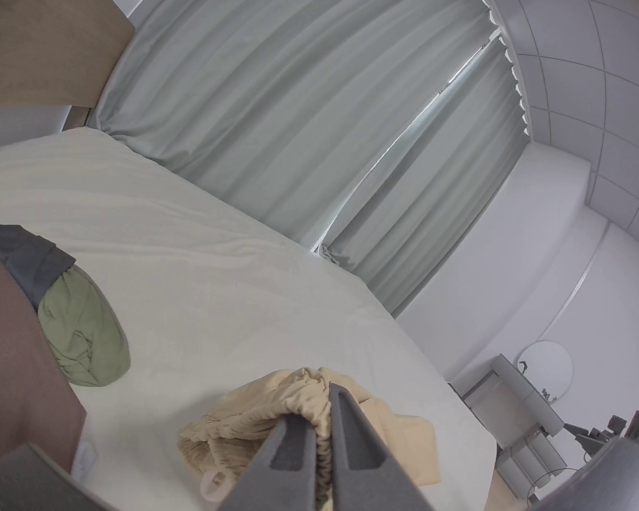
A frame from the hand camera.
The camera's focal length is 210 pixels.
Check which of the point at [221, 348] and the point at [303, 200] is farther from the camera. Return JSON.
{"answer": "point at [303, 200]"}

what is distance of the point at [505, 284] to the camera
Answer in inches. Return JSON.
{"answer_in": 62.9}

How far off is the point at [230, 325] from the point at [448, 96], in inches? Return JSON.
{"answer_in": 72.7}

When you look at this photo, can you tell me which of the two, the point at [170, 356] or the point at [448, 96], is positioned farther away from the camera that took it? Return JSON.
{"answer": "point at [448, 96]"}

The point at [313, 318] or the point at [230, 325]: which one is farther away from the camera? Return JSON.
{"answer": "point at [313, 318]"}

